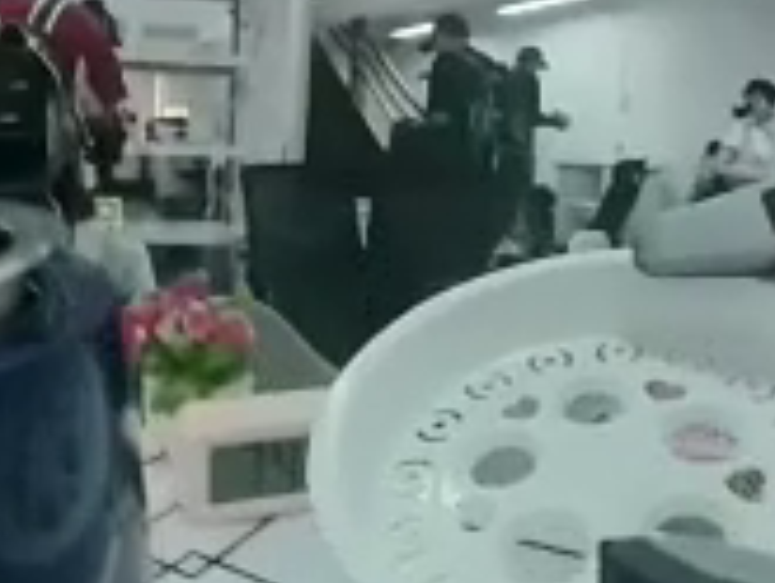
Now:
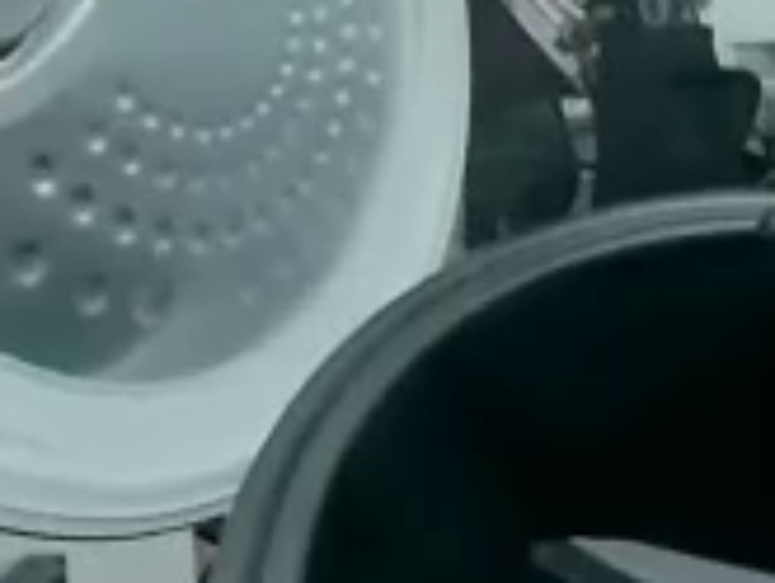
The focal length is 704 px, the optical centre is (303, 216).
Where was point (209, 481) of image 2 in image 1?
out of view
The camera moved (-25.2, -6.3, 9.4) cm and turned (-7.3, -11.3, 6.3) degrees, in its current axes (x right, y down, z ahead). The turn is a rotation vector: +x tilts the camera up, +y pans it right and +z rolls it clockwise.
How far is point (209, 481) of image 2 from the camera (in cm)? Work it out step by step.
Match in image 1: out of view, so can't triangulate
Estimated depth ≈ 16.0 cm
